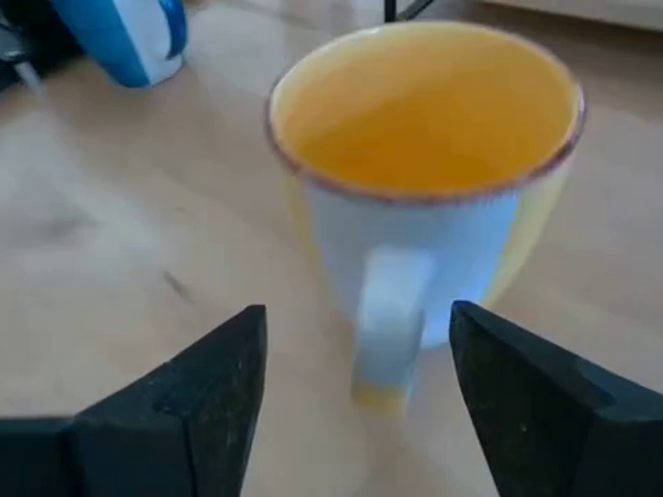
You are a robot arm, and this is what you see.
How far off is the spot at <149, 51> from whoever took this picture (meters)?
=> That's 0.311 m.
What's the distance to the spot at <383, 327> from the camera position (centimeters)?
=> That's 10.8 cm.
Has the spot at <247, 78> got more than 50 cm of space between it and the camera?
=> no
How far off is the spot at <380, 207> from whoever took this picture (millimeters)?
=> 106 mm, roughly.
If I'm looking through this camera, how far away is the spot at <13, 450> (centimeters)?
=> The spot at <13, 450> sits about 3.6 cm away.
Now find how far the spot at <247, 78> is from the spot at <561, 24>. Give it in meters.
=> ~0.239 m
